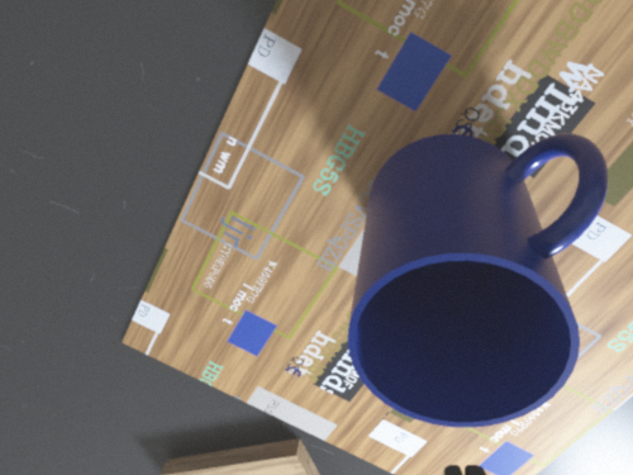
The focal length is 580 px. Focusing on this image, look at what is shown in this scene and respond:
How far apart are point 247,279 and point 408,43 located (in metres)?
0.17

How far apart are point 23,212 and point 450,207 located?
0.882 ft

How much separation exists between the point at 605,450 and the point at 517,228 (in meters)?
0.25

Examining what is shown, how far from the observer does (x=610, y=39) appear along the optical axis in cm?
25.7

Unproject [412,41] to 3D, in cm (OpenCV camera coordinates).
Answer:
(4.5, -9.3, 27.0)

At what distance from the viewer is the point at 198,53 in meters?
0.29

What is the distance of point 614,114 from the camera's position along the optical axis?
0.27 metres

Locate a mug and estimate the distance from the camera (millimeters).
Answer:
(467,312), 294 millimeters

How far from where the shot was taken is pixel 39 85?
313 millimetres

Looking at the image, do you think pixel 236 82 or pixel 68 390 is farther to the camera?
pixel 68 390

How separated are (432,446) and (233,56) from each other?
0.956 ft

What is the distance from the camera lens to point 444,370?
0.860ft

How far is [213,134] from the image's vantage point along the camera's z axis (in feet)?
1.02

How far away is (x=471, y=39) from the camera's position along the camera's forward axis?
0.873 feet

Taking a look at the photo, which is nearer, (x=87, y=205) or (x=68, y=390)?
(x=87, y=205)

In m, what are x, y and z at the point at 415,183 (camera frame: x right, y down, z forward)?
(0.043, -0.024, 0.253)

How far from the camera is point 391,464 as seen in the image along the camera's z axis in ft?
1.39
